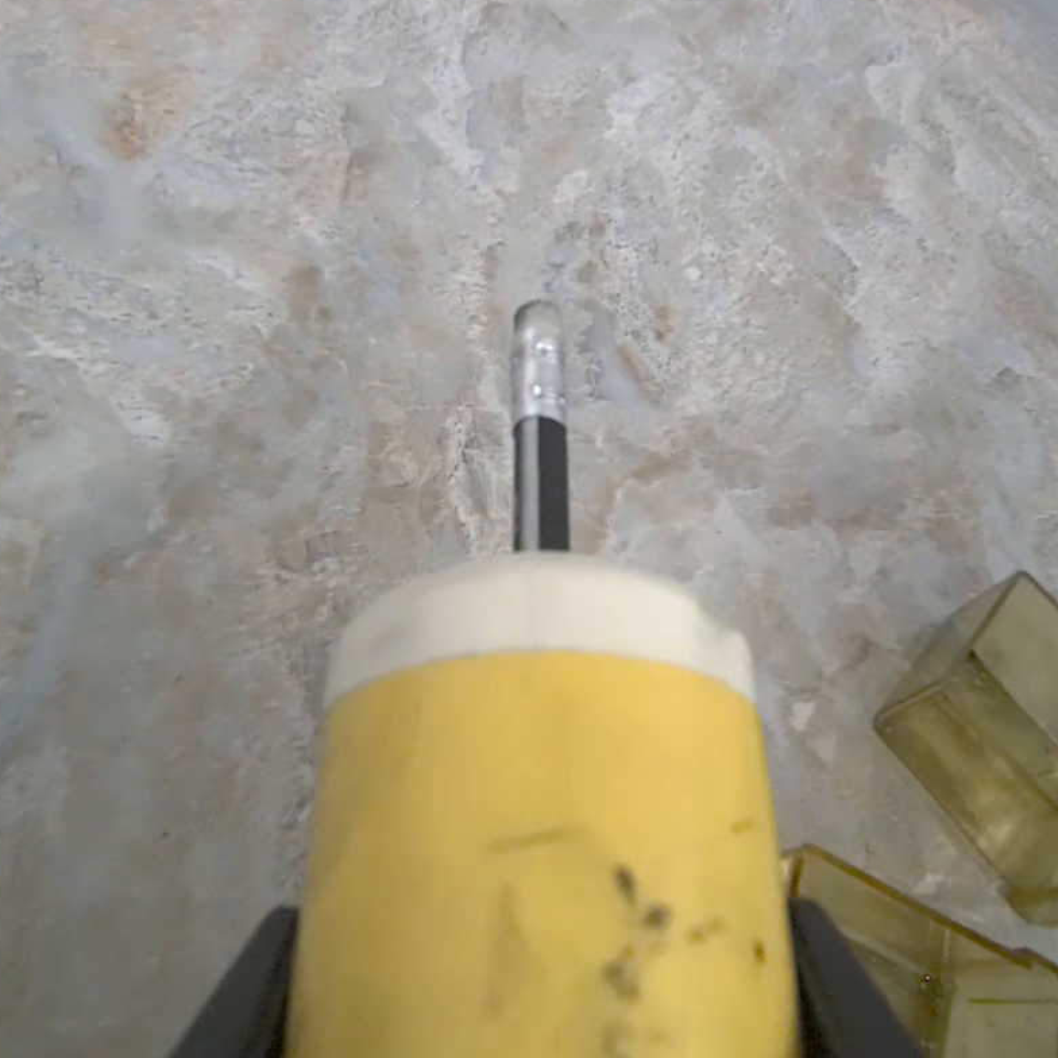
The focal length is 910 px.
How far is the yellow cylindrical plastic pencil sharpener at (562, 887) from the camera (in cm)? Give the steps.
True size ≈ 4.2 cm
Edge pixels: (307, 887), (780, 887)
Size in pixels = 780 - 307 = 473 px
Depth = focal length · true size / size in pixels = 910 · 4.2 / 473 = 8.1 cm
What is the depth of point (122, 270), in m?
0.219
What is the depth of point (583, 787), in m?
0.075
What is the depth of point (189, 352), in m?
0.215
